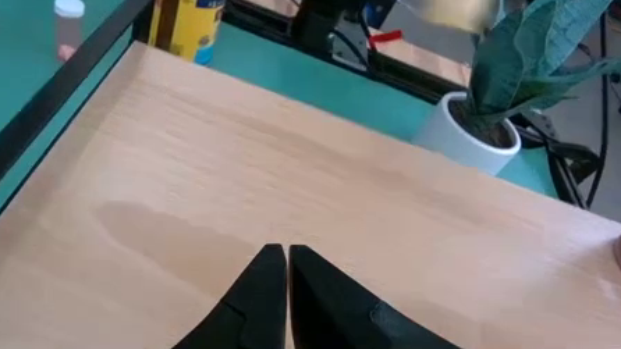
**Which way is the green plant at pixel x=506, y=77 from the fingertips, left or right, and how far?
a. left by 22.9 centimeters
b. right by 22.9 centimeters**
b.

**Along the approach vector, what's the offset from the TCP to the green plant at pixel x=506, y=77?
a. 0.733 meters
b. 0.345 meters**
b.

